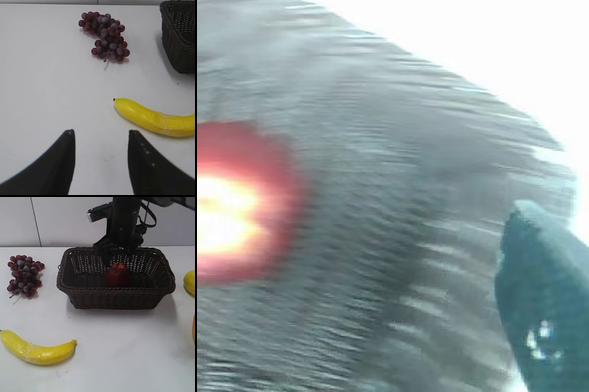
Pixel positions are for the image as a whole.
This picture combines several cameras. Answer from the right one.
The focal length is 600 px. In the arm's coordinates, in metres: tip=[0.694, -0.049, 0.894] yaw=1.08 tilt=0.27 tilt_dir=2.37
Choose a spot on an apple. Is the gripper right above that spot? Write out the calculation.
Apple: pixel (213, 202)
Where the gripper would land: (311, 145)
Gap right in the picture ≈ -0.035 m
Gap up in the picture ≈ -0.014 m
Picture right, in the arm's axes = (cos(yaw), sin(yaw)) = (cos(1.08), sin(1.08)) = (0.471, 0.882)
Picture up, in the arm's axes = (-sin(yaw), cos(yaw)) = (-0.882, 0.471)
Move = gap right × picture right + gap up × picture up = -0.035 × (0.471, 0.882) + (-0.014) × (-0.882, 0.471) = (-0.004, -0.037) m
Target = tip + move = (0.694, -0.049) + (-0.004, -0.037) = (0.690, -0.086) m
Distance to move = √((-0.004)² + (-0.037)²) = 0.037 m
Lined up (within 0.02 m)? 0.037 ≥ 0.02, so no
